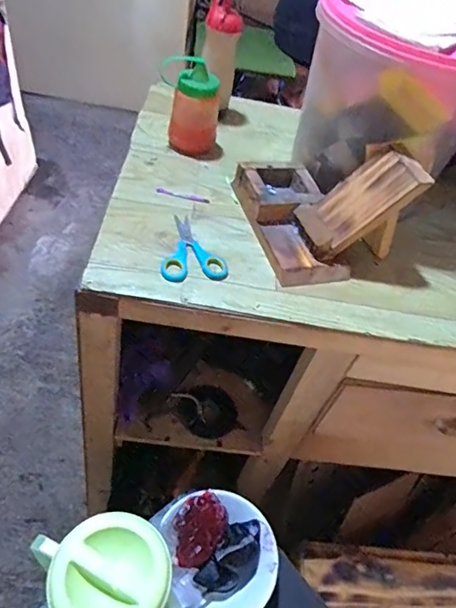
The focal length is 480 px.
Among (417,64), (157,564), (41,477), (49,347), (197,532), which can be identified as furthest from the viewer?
(49,347)

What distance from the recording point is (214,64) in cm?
76.4

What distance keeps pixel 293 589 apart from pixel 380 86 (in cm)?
65.4

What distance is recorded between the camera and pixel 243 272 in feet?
1.913

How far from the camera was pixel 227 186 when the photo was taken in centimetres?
70.2

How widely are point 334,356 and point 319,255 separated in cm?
12.6

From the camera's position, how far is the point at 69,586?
43.3 cm

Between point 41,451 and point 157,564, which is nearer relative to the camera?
point 157,564

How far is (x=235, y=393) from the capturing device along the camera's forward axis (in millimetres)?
831

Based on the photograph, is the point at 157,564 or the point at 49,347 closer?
the point at 157,564

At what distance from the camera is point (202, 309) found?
54.4 centimetres

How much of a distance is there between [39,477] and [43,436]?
12.4 centimetres

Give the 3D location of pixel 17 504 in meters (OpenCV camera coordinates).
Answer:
(-0.595, 0.566, 1.356)

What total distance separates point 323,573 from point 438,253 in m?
0.525

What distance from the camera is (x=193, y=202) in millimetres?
660

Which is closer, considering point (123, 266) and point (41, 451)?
point (123, 266)

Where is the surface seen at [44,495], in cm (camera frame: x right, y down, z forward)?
(-52.9, 55.4, 138.5)

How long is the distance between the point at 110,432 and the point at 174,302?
0.313 meters

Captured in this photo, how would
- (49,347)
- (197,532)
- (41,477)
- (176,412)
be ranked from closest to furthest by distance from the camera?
(197,532), (176,412), (41,477), (49,347)

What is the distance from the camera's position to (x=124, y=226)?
0.602m

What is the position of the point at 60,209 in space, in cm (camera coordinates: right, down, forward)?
(-73.7, -41.6, 211.5)

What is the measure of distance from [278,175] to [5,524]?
1225 millimetres

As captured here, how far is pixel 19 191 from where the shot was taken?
219.0cm
